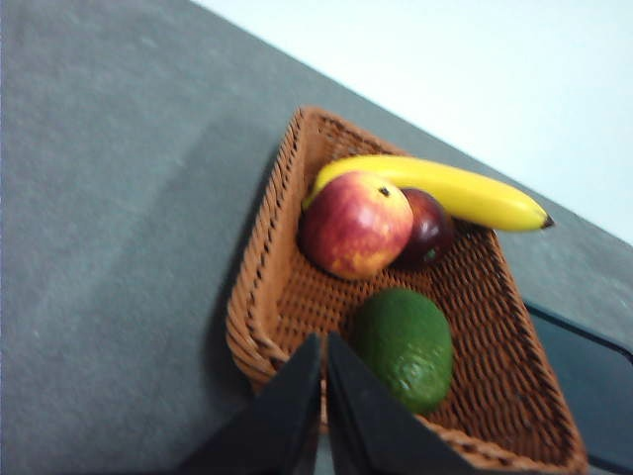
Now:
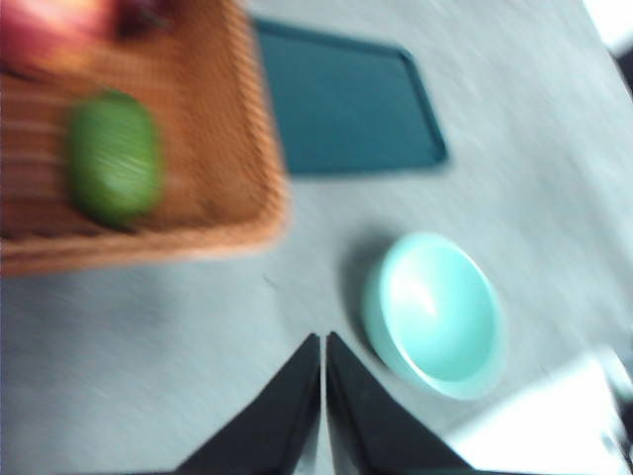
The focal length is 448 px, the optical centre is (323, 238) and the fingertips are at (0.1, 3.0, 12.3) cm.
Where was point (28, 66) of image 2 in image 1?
[345, 264]
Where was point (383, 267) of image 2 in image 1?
out of view
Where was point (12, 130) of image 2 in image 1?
[308, 307]
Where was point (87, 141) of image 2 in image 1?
[387, 321]
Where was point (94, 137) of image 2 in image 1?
[393, 317]
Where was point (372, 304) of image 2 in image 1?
out of view
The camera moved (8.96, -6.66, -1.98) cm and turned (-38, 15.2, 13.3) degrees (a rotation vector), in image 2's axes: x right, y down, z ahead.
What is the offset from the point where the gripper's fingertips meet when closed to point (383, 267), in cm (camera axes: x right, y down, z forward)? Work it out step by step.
Same point in image 1: out of view, so can't triangulate
Depth ≈ 34.5 cm
Right of the camera = (x − centre x) × depth / focal length = (383 − 323) × 34.5 / 448 = 4.6 cm
Down from the camera = (y − centre y) × depth / focal length = (267 − 238) × 34.5 / 448 = 2.2 cm
From the fingertips = (right, down, depth) − fingertips = (4.6, 2.2, 34.5) − (0.1, 3.0, 12.3) = (4.5, -0.8, 22.2) cm
Between the fingers? no
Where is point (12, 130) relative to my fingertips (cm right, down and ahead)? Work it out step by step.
Same point in image 1: (308, 307)
Lens distortion: small
Without the rotation = (308, 307) rotated by (38, -15.2, -13.3) degrees = (151, 3)
Parallax in x = 151 − 12 = 139 px
Pixels from centre = 151 − 323 = -172 px
Depth = (focal length × move right − pixels from centre × move ahead) / parallax = (448 × 8.96 − (-172) × (-1.98)) / 139 = (4014.08 − 340.56) / 139 = 3673.52 / 139 = 26.4 cm
Right of the camera = (x − centre x) × depth / focal length = (12 − 323) × 26.4 / 448 = -18.3 cm
Down from the camera = (y − centre y) × depth / focal length = (130 − 238) × 26.4 / 448 = -6.4 cm
From the fingertips = (right, down, depth) − fingertips = (-18.3, -6.4, 26.4) − (0.1, 3.0, 12.3) = (-18.4, -9.4, 14.1) cm
Between the fingers? no
